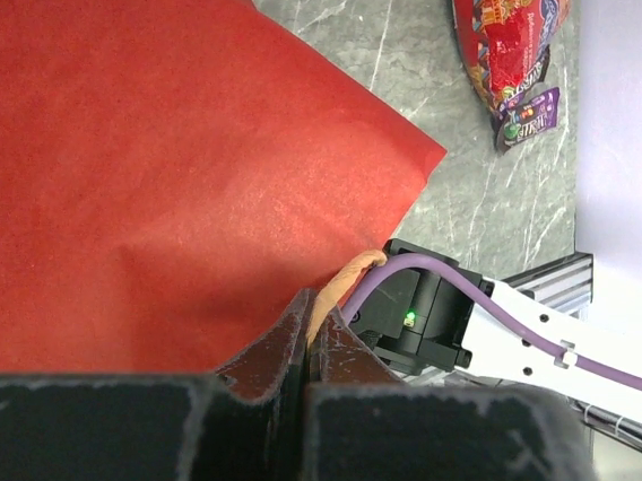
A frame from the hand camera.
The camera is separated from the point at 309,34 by 439 mm.
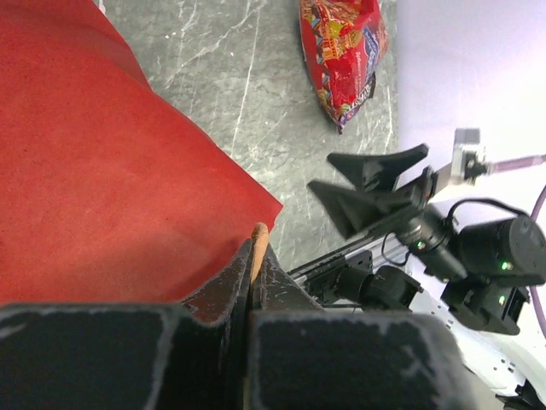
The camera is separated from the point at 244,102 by 482 mm.
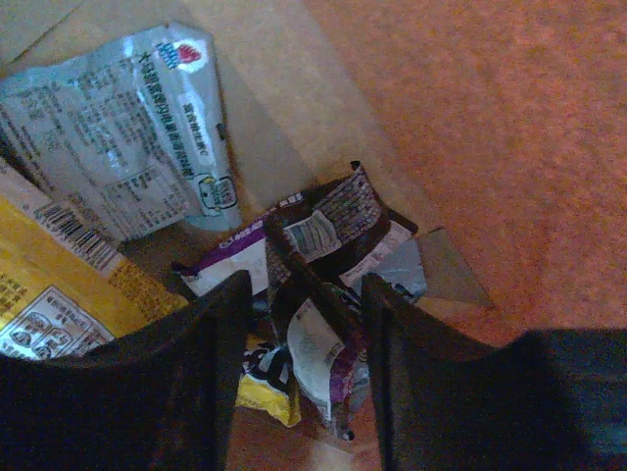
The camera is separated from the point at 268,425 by 208 mm.
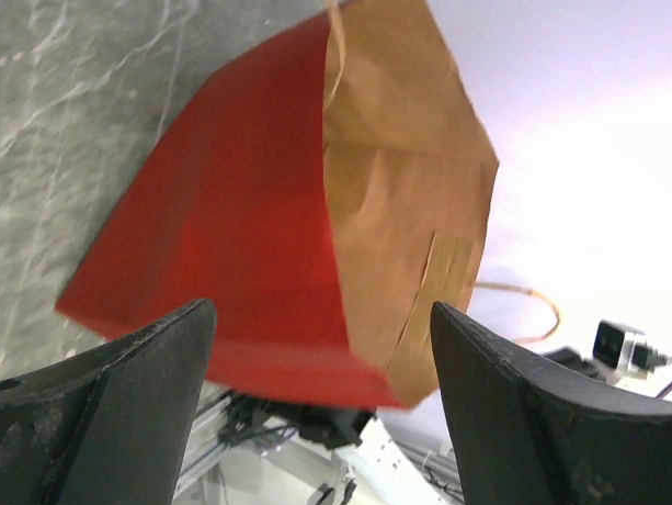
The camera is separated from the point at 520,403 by 72 mm.
